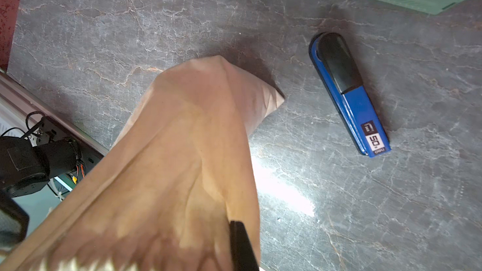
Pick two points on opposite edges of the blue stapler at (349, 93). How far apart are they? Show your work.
True size ~ 14.6 cm
Opposite edges: (320, 33), (378, 154)
Size in pixels = sqrt((378 - 320)**2 + (154 - 33)**2) = 134 px
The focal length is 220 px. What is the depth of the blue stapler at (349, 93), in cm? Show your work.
Distance from the camera = focal length * true size / size in pixels = 220 * 14.6 / 134 = 24.0 cm
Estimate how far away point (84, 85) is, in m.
0.438
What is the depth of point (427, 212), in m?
0.275
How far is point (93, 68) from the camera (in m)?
0.426
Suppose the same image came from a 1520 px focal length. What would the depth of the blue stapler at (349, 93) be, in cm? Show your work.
Distance from the camera = focal length * true size / size in pixels = 1520 * 14.6 / 134 = 165.6 cm
